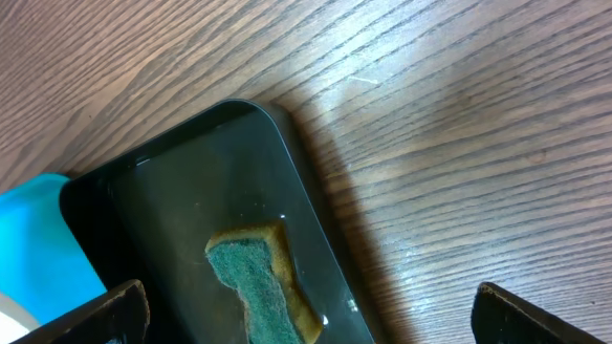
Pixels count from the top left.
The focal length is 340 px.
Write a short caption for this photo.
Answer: A worn green and brown sponge lies in a black tray on a wood-grain surface.
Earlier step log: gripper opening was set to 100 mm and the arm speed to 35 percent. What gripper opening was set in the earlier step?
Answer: The gripper opening was set to 100 mm.
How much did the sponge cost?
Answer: Can't tell from the photo.
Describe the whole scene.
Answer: A black tray with rounded corners sits on a brown wood-grain surface, holding a sponge with a green top and a brownish-yellow underside. Something bright blue and something white show at the left edge. Dark gripper fingers poke in at the two lower corners.
What's the depth to the spot at pixel <470, 142> (inches)? Reply in plain English.
Answer: Roughly 7.3 inches.
